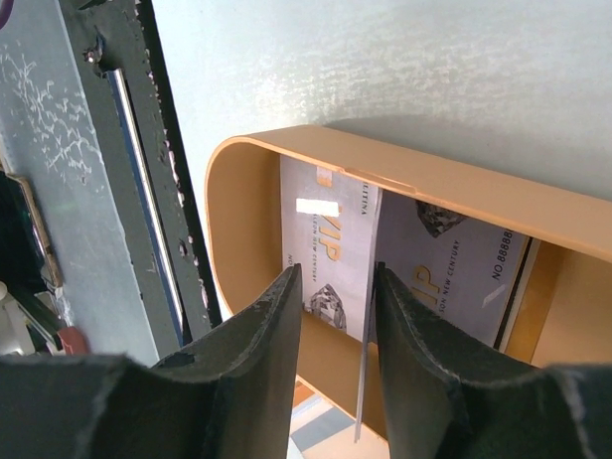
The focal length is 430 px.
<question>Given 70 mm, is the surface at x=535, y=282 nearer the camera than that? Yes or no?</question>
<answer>no</answer>
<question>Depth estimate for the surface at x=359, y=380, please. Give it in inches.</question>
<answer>7.1 in</answer>
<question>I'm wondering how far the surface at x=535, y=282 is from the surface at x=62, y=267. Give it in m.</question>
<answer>0.648 m</answer>
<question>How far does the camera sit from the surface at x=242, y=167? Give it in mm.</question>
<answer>193 mm</answer>
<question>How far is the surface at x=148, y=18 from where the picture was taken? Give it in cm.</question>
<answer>27.1 cm</answer>
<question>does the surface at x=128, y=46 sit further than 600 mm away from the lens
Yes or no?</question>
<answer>no</answer>
